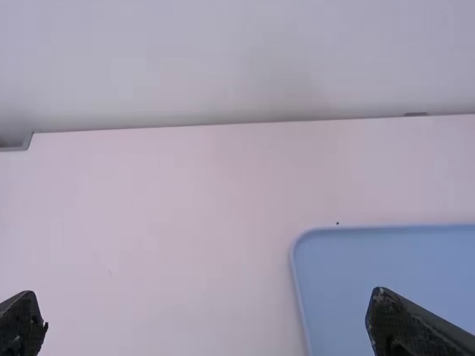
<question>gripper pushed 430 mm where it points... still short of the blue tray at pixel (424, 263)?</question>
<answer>nope</answer>
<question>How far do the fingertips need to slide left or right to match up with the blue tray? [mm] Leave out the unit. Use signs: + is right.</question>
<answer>+224</answer>
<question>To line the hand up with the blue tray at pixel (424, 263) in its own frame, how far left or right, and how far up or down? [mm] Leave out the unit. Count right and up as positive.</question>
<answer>[+224, -146]</answer>
